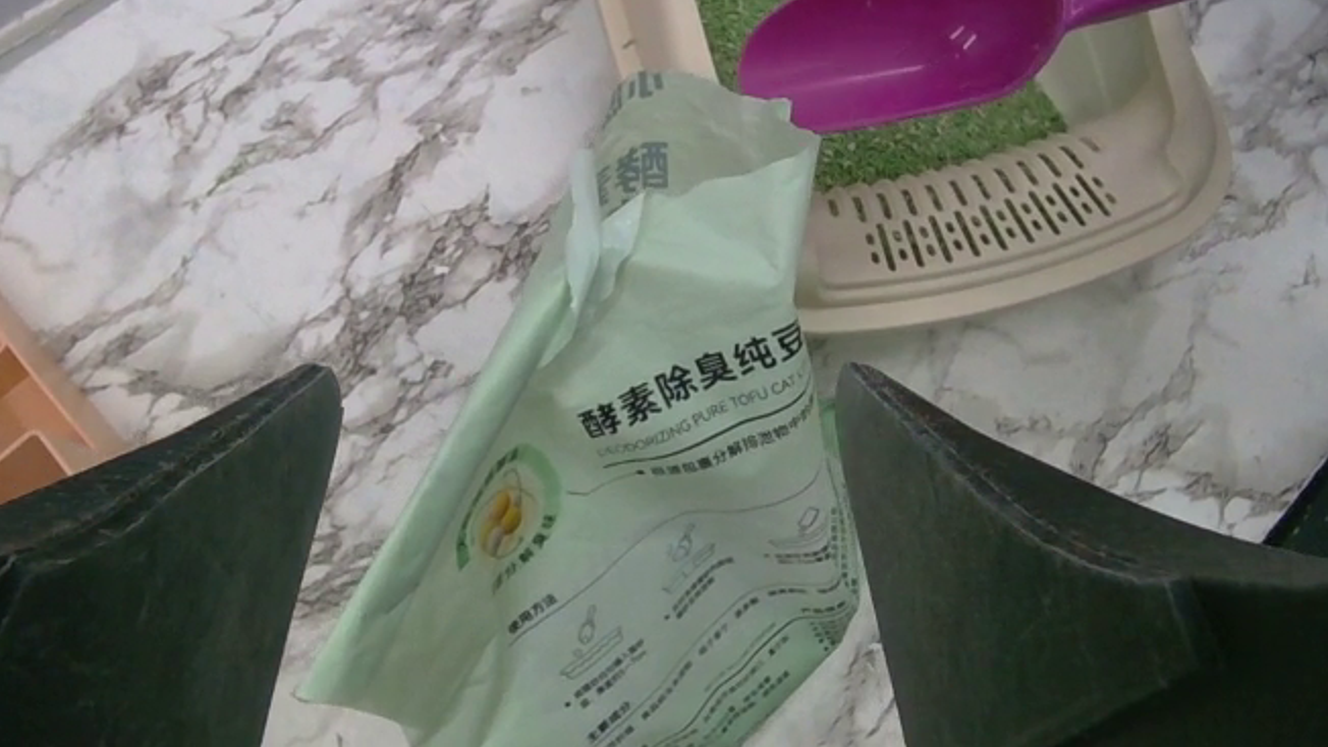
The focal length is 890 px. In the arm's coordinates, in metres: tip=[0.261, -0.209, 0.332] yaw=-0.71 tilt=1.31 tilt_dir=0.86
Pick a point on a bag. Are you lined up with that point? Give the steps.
Bag: pixel (603, 601)
Going straight down, the gripper lands at: (614, 534)
Gap right in the image ≈ -0.004 m
Gap up in the image ≈ -0.020 m
Image right, in the arm's axes = (cos(yaw), sin(yaw)) = (cos(-0.71), sin(-0.71)) = (0.758, -0.652)
Image up, in the arm's axes = (-sin(yaw), cos(yaw)) = (0.652, 0.758)
Move = gap right × image right + gap up × image up = -0.004 × (0.758, -0.652) + (-0.020) × (0.652, 0.758) = (-0.016, -0.013) m
New position = tip + move = (0.261, -0.209) + (-0.016, -0.013) = (0.245, -0.222) m
Distance to move = √((-0.016)² + (-0.013)²) = 0.021 m
Lined up (within 0.02 m)? 0.021 ≥ 0.02, so no
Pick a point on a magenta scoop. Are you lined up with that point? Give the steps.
Magenta scoop: pixel (915, 37)
Going straight down, the gripper lands at: (614, 534)
Gap right in the image ≈ 0.116 m
Gap up in the image ≈ 0.173 m
Image right, in the arm's axes = (cos(yaw), sin(yaw)) = (cos(-0.71), sin(-0.71)) = (0.758, -0.652)
Image up, in the arm's axes = (-sin(yaw), cos(yaw)) = (0.652, 0.758)
Move = gap right × image right + gap up × image up = 0.116 × (0.758, -0.652) + 0.173 × (0.652, 0.758) = (0.201, 0.056) m
New position = tip + move = (0.261, -0.209) + (0.201, 0.056) = (0.462, -0.153) m
Distance to move = √(0.201² + 0.056²) = 0.209 m
Lined up (within 0.02 m)? 0.209 ≥ 0.02, so no
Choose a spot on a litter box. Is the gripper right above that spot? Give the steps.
Litter box: pixel (958, 241)
Going straight down, the gripper lands at: (614, 534)
Gap right in the image ≈ 0.156 m
Gap up in the image ≈ 0.137 m
Image right, in the arm's axes = (cos(yaw), sin(yaw)) = (cos(-0.71), sin(-0.71)) = (0.758, -0.652)
Image up, in the arm's axes = (-sin(yaw), cos(yaw)) = (0.652, 0.758)
Move = gap right × image right + gap up × image up = 0.156 × (0.758, -0.652) + 0.137 × (0.652, 0.758) = (0.208, 0.002) m
New position = tip + move = (0.261, -0.209) + (0.208, 0.002) = (0.469, -0.207) m
Distance to move = √(0.208² + 0.002²) = 0.208 m
Lined up (within 0.02 m)? 0.208 ≥ 0.02, so no
